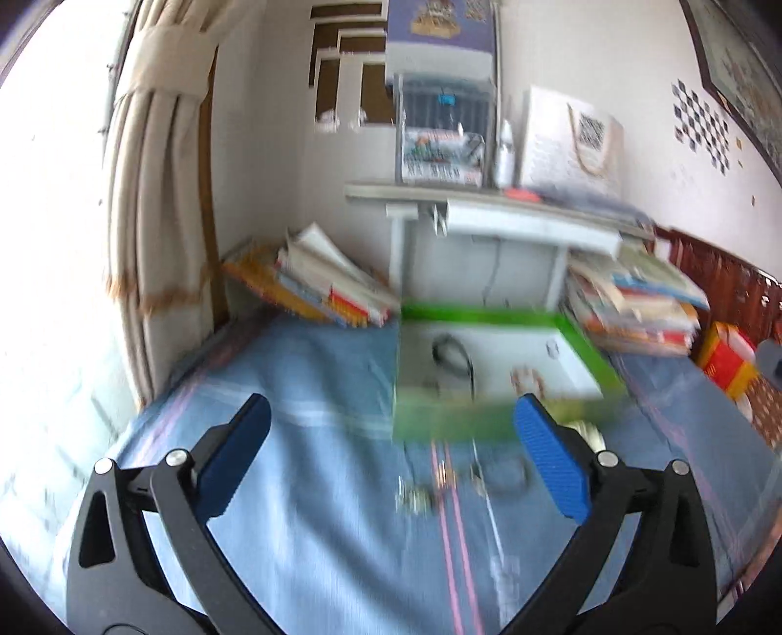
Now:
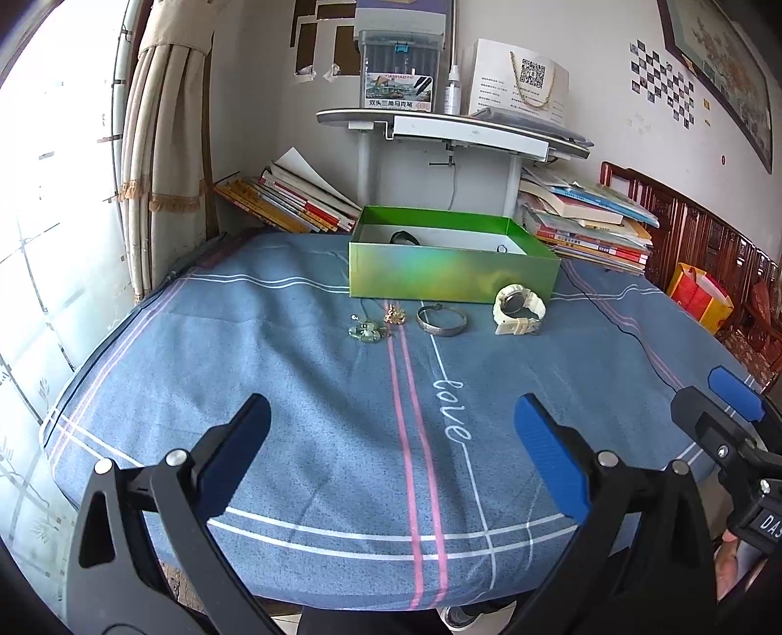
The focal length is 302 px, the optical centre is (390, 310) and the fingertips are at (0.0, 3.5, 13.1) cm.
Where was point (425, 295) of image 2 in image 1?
[477, 433]
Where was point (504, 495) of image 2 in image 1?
out of view
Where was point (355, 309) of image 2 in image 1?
[399, 463]
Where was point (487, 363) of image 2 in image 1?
[544, 532]
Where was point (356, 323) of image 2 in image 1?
[403, 489]
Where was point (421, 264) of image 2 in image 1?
[476, 415]
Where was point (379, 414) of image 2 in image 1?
[435, 612]
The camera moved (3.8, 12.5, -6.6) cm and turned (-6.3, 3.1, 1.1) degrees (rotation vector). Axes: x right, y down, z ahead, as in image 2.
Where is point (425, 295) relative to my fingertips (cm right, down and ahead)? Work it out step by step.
Match in image 1: (477, 433)
Lens distortion: too large to triangulate
Estimated depth: about 37.8 cm
Right of the camera = (x - centre x) * depth / focal length = (425 - 390) * 37.8 / 302 = 4.4 cm
Down from the camera = (y - centre y) * depth / focal length = (295 - 310) * 37.8 / 302 = -1.9 cm
Offset = (right, down, depth) - fingertips = (4.4, -1.9, 37.8) - (0.0, 3.5, 13.1) = (4.4, -5.4, 24.7) cm
Between the fingers? no
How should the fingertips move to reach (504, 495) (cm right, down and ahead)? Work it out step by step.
Match in image 1: out of view, so can't triangulate
Estimated depth: about 16.7 cm
Right of the camera: about 7.8 cm
Down from the camera: about 12.7 cm
Offset = (right, down, depth) - fingertips = (7.8, 12.7, 16.7) - (0.0, 3.5, 13.1) = (7.8, 9.2, 3.6) cm
Between the fingers? no
